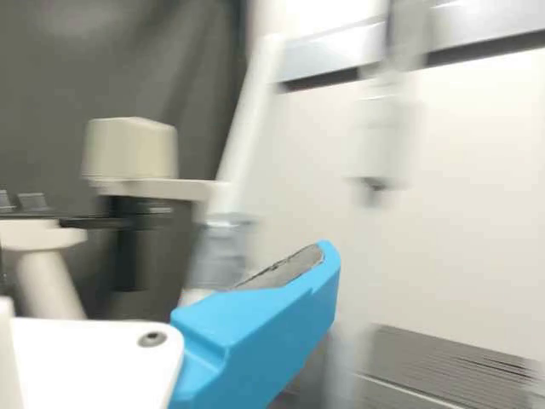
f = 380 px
Q: Which is the more faraway one, point (203, 51) or point (508, 198)?
A: Of the pair point (203, 51) and point (508, 198), the one farther out is point (203, 51).
Q: Which is the more faraway one, point (220, 64) or point (433, 132)?
A: Of the pair point (220, 64) and point (433, 132), the one farther out is point (220, 64).
Q: Which is the more faraway one, point (58, 51) or point (542, 118)?
A: Of the pair point (58, 51) and point (542, 118), the one farther out is point (58, 51).
Q: In this image, is point (220, 34) over 100 inches away from the camera? Reply YES or NO.
A: NO
Q: Could you tell me how far apart point (433, 132) and point (220, 64) really are?
A: The direct distance between point (433, 132) and point (220, 64) works out to 26.5 inches.
Q: Determine the distance from point (203, 51) to point (220, 34).
A: The vector from point (203, 51) to point (220, 34) has a length of 3.1 inches.
